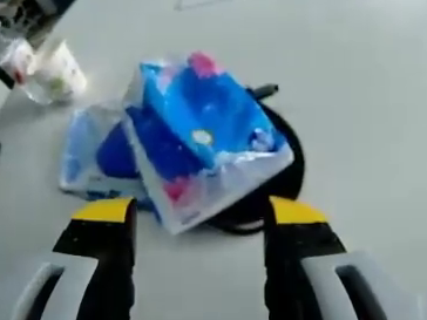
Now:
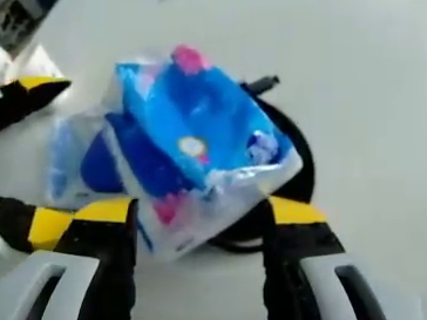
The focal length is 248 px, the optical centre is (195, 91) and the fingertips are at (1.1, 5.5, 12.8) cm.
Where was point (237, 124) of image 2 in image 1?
[241, 122]
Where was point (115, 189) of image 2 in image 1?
[130, 174]
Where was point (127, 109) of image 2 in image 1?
[147, 103]
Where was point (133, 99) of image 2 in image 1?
[153, 95]
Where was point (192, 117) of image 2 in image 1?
[203, 114]
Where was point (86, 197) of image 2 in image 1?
[99, 181]
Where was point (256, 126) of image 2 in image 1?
[257, 124]
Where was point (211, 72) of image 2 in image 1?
[222, 76]
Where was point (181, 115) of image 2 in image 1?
[193, 111]
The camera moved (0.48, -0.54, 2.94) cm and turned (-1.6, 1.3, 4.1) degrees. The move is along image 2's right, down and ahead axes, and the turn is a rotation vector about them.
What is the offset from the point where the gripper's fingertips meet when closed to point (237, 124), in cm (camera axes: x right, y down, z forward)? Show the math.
Same point in image 1: (241, 122)
Lens distortion: too large to triangulate
Depth by eye: about 14.9 cm
Right of the camera = (x - centre x) * depth / focal length = (237 - 195) * 14.9 / 248 = 2.5 cm
Down from the camera = (y - centre y) * depth / focal length = (124 - 91) * 14.9 / 248 = 2.0 cm
Offset = (right, down, depth) - fingertips = (2.5, 2.0, 14.9) - (1.1, 5.5, 12.8) = (1.4, -3.5, 2.1) cm
If I closed now, would that point be between the fingertips? no
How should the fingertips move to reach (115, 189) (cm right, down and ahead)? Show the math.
Same point in image 1: (130, 174)
Lens distortion: too large to triangulate
Depth by eye: about 19.1 cm
Right of the camera: about -6.8 cm
Down from the camera: about 8.3 cm
Offset = (right, down, depth) - fingertips = (-6.8, 8.3, 19.1) - (1.1, 5.5, 12.8) = (-7.9, 2.8, 6.3) cm
If I closed now, would that point be between the fingertips? no
